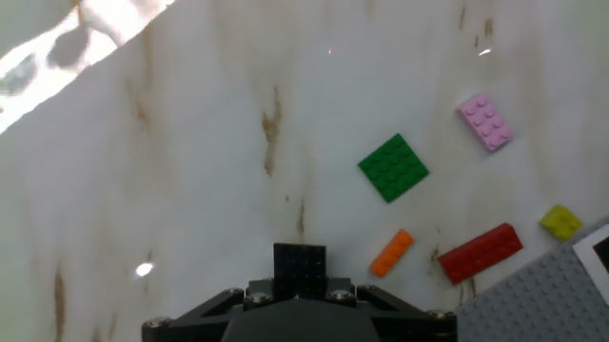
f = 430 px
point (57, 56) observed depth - 267 millimeters
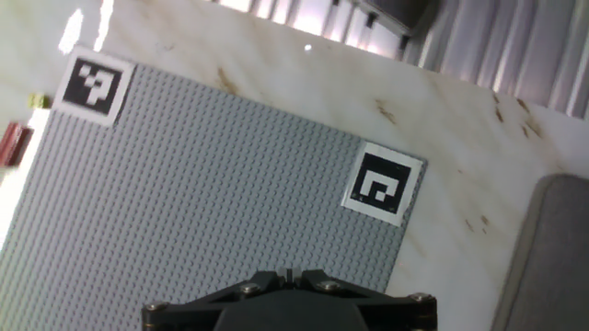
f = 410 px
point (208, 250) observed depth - 424 millimeters
